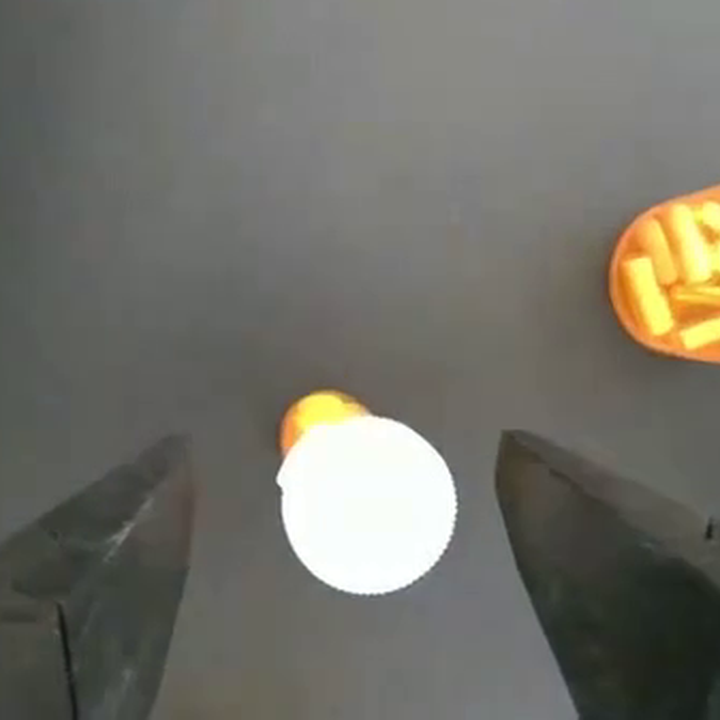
Question: the small round white bottle cap @ [368, 492], width
Answer: 2.6 cm.

Question: Where along the depth axis is the small round white bottle cap @ [368, 492], counting from the camera?
Answer: 10.3 cm.

